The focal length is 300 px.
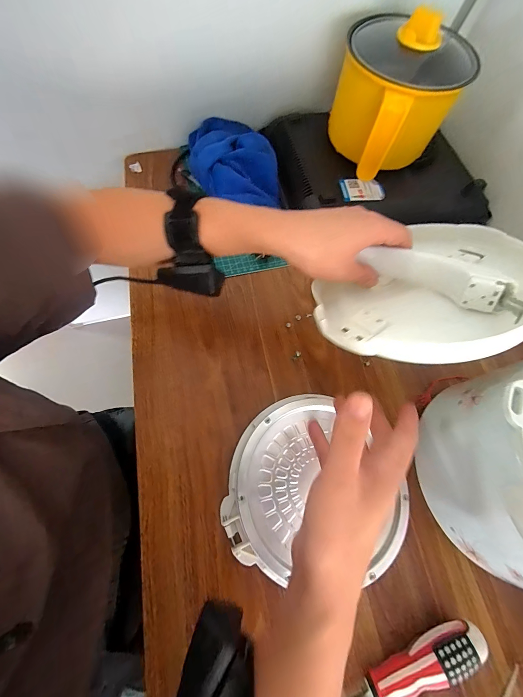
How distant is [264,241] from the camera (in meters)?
0.285

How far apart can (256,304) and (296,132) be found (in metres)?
0.320

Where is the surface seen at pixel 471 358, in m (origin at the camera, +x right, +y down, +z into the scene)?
(0.167, 0.007, 0.248)

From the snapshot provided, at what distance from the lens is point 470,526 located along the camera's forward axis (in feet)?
0.951

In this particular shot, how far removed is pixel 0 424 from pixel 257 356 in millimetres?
273

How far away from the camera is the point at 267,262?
1.518 feet

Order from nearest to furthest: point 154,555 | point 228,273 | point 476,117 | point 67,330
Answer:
point 154,555, point 228,273, point 476,117, point 67,330

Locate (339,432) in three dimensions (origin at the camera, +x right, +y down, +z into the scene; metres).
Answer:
(0.053, 0.057, 0.214)

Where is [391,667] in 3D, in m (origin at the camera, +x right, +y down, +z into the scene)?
(0.118, 0.291, 0.300)

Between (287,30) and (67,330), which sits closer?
(287,30)

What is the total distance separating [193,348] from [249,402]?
0.104 meters

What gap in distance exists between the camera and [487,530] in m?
0.271

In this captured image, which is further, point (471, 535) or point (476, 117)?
point (476, 117)

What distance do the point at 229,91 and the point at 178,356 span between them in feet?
1.672

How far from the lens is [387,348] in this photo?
265mm

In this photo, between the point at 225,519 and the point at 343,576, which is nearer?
the point at 343,576

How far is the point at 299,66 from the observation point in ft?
1.733

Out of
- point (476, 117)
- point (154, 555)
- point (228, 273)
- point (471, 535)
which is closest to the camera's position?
point (471, 535)

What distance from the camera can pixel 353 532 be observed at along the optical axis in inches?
7.81

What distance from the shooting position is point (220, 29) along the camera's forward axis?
41.4cm

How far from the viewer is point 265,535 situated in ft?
1.060

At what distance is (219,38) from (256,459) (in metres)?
0.597

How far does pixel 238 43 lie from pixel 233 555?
0.702 metres
